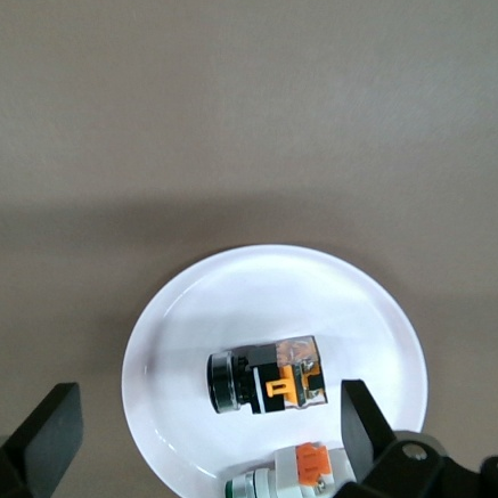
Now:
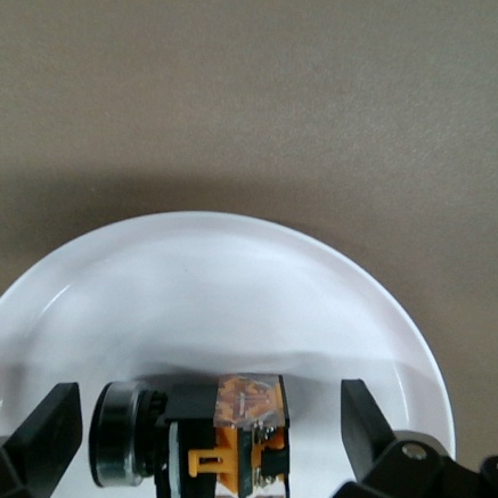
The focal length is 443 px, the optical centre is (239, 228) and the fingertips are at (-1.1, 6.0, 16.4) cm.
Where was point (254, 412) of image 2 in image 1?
[300, 356]
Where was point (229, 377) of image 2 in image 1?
[281, 341]
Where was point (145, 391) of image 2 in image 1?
[233, 356]
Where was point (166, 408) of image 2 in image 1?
[249, 361]
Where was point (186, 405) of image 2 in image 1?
[260, 357]
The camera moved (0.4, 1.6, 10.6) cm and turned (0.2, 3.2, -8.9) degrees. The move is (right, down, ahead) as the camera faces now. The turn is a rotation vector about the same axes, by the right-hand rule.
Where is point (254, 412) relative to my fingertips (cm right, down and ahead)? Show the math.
Same point in image 1: (300, 356)
Lens distortion: small
Without the rotation = (300, 356) rotated by (-0.2, -3.2, 8.9) degrees = (255, 363)
Parallax in y = 363 - 412 = -49 px
Pixels from centre = 363 - 228 = 135 px
Depth = (focal length × move down - pixels from centre × move ahead) / parallax = (443 × 1.6 - 135 × 10.6) / (-49) = (708.8 - 1431) / (-49) = -722.2 / (-49) = 14.7 cm
Right of the camera = (x - centre x) × depth / focal length = (254 - 239) × 14.7 / 443 = 0.5 cm
Down from the camera = (y - centre y) × depth / focal length = (412 - 228) × 14.7 / 443 = 6.1 cm
From the fingertips = (right, down, depth) - fingertips = (0.5, 6.1, 14.7) - (-1.1, 6.0, 16.4) = (1.6, 0.1, -1.7) cm
Between the fingers? yes
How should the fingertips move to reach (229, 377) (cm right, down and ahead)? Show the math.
Same point in image 1: (281, 341)
Lens distortion: small
Without the rotation = (281, 341) rotated by (-0.2, -3.2, 8.9) degrees = (238, 346)
Parallax in y = 346 - 377 = -31 px
Pixels from centre = 346 - 228 = 118 px
Depth = (focal length × move down - pixels from centre × move ahead) / parallax = (443 × 1.6 - 118 × 10.6) / (-31) = (708.8 - 1250.8) / (-31) = -542 / (-31) = 17.5 cm
Right of the camera = (x - centre x) × depth / focal length = (229 - 239) × 17.5 / 443 = -0.4 cm
Down from the camera = (y - centre y) × depth / focal length = (377 - 228) × 17.5 / 443 = 5.9 cm
From the fingertips = (right, down, depth) - fingertips = (-0.4, 5.9, 17.5) - (-1.1, 6.0, 16.4) = (0.7, -0.1, 1.1) cm
Between the fingers? maybe
